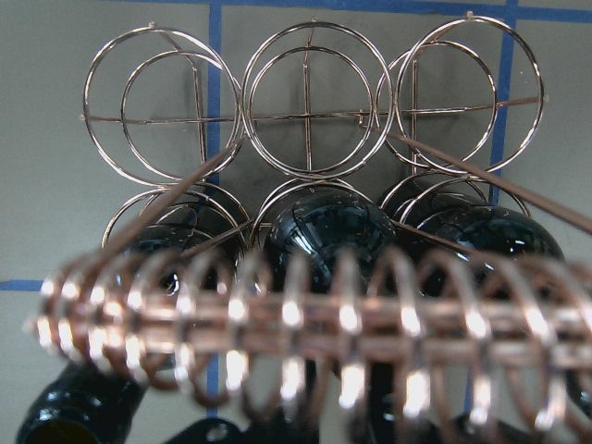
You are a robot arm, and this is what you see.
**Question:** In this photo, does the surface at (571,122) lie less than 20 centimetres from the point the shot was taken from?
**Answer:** no

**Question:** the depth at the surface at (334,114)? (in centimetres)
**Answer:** 34.7

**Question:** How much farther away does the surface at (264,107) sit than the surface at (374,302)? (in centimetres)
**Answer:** 25.8

